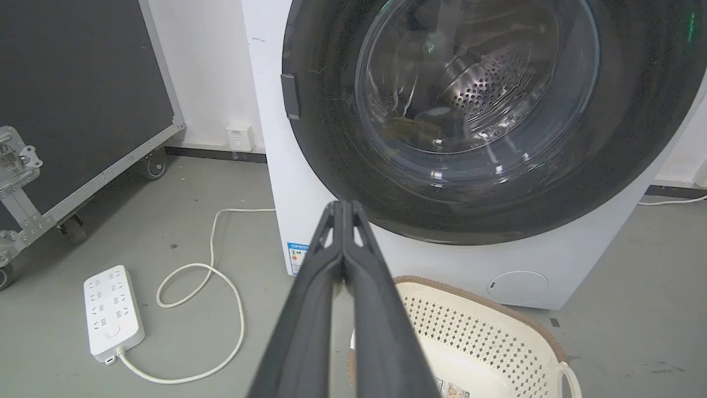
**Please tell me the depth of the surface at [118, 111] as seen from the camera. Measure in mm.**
Somewhere near 847 mm.

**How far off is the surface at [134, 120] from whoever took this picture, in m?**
0.907 m or so.

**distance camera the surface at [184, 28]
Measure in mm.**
Looks like 926 mm.

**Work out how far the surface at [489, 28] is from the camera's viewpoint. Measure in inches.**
I'd estimate 14.5 in.

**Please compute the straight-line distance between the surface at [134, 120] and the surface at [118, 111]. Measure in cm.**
Looks like 6.1 cm.

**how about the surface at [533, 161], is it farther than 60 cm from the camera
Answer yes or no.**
No

